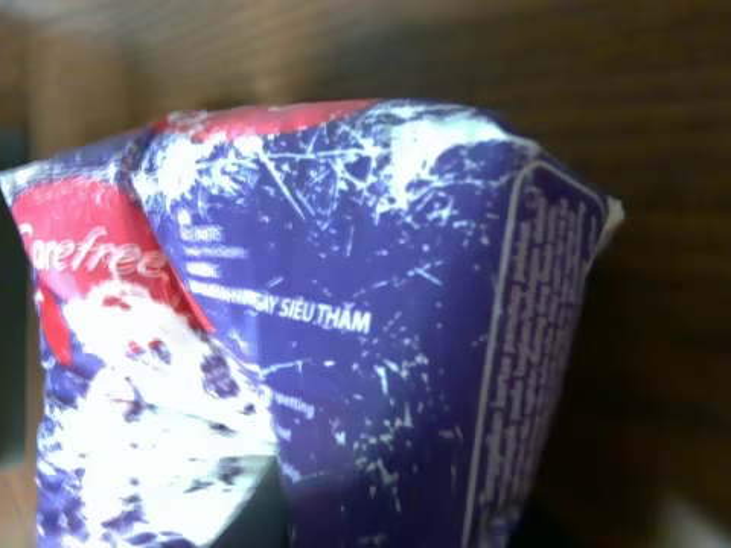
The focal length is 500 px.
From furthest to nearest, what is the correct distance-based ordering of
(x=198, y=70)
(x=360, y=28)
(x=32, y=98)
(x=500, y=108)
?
(x=32, y=98) > (x=198, y=70) > (x=360, y=28) > (x=500, y=108)

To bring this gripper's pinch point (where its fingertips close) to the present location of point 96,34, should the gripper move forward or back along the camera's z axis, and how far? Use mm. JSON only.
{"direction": "forward", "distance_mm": 200}

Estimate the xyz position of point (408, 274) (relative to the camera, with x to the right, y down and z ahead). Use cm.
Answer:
(0.5, 0.0, 6.0)

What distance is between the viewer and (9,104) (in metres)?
0.478

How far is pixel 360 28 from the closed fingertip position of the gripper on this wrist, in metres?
0.112

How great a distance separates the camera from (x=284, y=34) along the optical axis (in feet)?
0.536

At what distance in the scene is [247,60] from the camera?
0.589 feet

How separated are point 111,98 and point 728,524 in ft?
1.042

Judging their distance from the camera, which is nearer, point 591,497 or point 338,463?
point 338,463

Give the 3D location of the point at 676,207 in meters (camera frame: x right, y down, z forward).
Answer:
(0.054, -0.012, 0.084)

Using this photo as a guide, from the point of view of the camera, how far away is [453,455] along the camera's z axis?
0.058 m

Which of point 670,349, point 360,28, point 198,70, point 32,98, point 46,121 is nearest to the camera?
point 670,349

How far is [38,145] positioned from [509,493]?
0.462 m

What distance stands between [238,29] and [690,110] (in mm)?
157

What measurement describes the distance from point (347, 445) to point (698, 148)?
75mm

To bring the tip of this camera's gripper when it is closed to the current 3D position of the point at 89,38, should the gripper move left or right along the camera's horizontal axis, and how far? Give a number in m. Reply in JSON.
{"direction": "left", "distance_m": 0.173}

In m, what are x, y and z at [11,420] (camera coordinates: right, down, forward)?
(-0.328, 0.136, 0.459)

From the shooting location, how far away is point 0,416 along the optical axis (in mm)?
451

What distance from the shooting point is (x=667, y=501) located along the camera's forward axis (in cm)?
8.7

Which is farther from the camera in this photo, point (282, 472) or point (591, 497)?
point (591, 497)

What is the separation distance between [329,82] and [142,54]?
152mm

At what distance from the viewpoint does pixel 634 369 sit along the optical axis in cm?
9.0

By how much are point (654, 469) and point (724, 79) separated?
6.8 centimetres

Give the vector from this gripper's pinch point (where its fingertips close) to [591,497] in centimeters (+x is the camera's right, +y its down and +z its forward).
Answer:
(4.3, 1.0, 0.1)

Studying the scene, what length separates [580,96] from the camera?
0.313 ft

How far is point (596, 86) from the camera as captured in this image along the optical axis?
0.093 m

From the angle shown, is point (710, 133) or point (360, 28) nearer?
point (710, 133)
